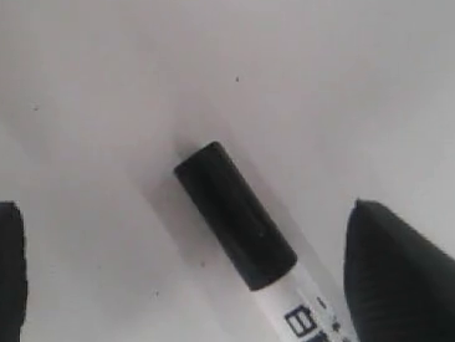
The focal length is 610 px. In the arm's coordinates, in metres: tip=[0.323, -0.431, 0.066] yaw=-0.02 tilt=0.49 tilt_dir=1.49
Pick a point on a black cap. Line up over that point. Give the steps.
Black cap: at (260, 253)
Spot straight below the gripper: (175, 221)
Offset right in the image: about 0.021 m
Offset up in the image: about -0.006 m
Image right, in the arm's axes = (cos(yaw), sin(yaw)) = (cos(-0.02), sin(-0.02)) = (1.000, -0.020)
Image up, in the arm's axes = (-sin(yaw), cos(yaw)) = (0.020, 1.000)
Move = offset right * image right + offset up * image up = 0.021 * (1.000, -0.020) + (-0.006) * (0.020, 1.000) = (0.021, -0.006) m
Goal = tip + move = (0.323, -0.431) + (0.021, -0.006) = (0.344, -0.437) m
Length of the move = sqrt(0.021^2 + (-0.006)^2) = 0.022 m
Lined up already (within 0.02 m)? 0.022 >= 0.02, so no
